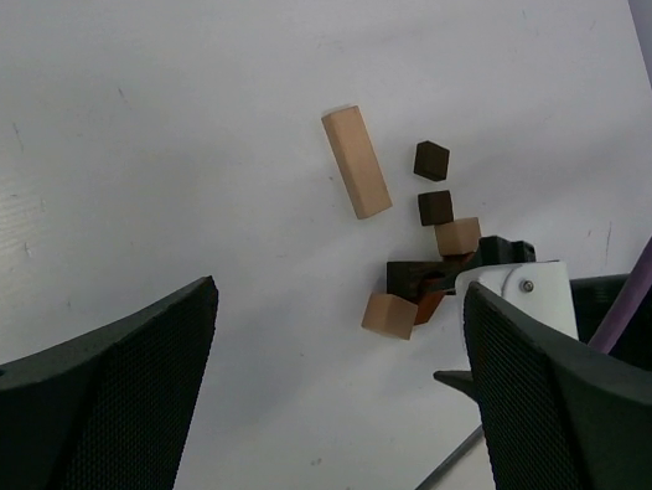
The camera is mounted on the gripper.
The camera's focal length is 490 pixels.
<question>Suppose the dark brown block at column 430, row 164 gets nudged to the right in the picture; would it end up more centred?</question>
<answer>No.</answer>
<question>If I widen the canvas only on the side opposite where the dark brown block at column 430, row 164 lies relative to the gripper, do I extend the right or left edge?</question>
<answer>Left.</answer>
